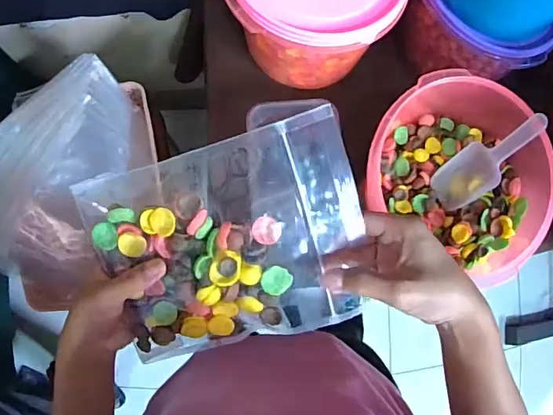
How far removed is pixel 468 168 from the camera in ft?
1.722

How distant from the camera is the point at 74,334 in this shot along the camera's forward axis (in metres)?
0.334

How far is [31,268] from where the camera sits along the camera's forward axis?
0.654 meters

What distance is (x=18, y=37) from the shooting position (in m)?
0.842

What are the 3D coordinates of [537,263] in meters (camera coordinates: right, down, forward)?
(0.761, 0.206, 1.265)

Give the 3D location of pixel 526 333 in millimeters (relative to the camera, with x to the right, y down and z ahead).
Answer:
(712, 396, 1222)

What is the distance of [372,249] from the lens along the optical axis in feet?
1.162

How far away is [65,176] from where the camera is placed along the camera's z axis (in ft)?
2.074

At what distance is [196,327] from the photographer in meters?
0.354

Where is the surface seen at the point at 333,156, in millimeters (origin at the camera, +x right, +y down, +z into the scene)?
(37, -32, 316)

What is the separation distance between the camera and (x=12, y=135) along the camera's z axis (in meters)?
0.594

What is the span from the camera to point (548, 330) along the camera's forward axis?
1203 mm
